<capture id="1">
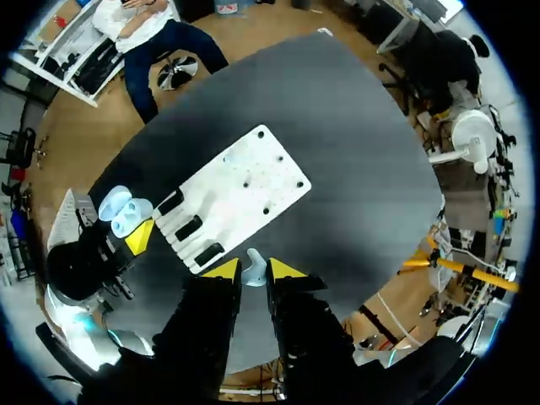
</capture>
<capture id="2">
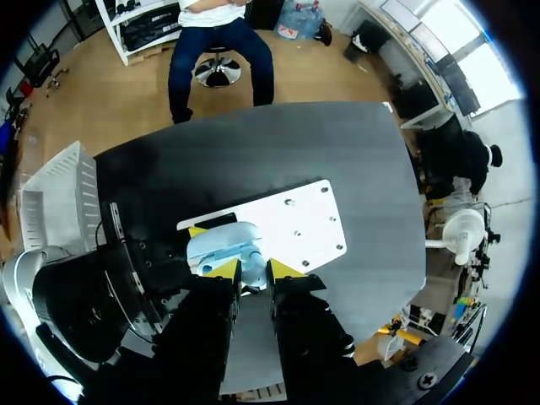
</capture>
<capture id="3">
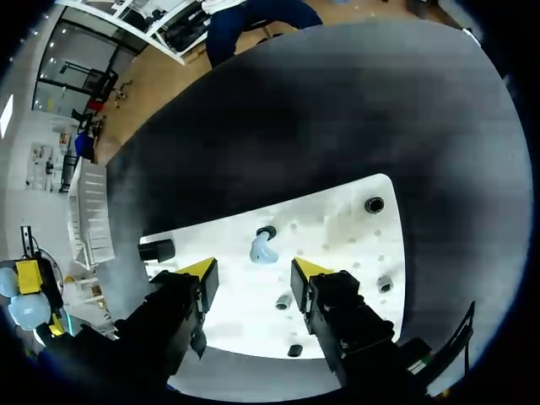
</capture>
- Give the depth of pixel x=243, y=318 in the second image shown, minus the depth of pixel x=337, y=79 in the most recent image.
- 16.1 cm
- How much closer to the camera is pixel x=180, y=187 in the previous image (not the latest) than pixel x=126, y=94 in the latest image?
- 163.0 cm
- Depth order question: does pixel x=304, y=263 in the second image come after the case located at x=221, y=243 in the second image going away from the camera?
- yes
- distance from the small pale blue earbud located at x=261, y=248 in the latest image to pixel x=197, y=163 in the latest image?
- 11.9 cm
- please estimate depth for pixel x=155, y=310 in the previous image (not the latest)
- 10.1 cm
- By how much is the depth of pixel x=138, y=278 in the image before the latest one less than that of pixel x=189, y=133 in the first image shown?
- 22.9 cm
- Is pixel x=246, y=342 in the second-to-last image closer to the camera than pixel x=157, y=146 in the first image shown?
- yes
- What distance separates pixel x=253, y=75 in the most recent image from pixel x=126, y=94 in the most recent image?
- 318.9 cm
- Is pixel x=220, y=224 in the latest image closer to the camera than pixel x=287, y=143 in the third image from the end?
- yes
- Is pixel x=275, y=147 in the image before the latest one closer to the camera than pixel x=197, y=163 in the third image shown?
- no
